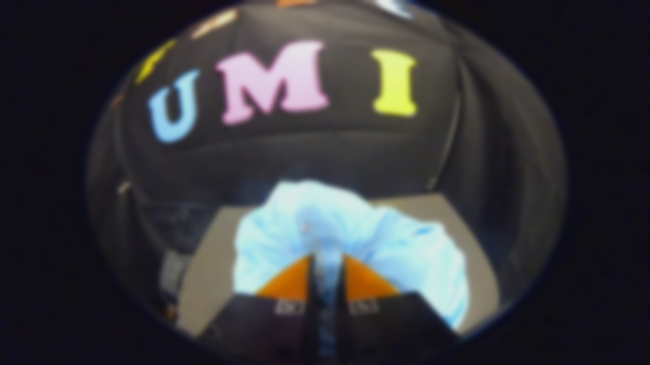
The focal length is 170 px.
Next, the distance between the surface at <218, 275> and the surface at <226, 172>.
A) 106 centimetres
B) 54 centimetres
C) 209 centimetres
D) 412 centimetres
B)
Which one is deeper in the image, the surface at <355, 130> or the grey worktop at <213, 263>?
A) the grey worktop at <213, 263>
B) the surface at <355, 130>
B)
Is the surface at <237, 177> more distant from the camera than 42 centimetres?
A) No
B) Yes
B)
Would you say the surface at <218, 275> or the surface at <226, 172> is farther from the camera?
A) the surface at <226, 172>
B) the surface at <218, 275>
A)
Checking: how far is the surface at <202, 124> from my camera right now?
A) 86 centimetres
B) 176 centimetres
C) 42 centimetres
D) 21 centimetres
C)
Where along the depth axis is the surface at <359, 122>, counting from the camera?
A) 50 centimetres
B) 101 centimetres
A)
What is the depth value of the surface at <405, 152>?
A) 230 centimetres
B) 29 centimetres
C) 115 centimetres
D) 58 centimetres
D)
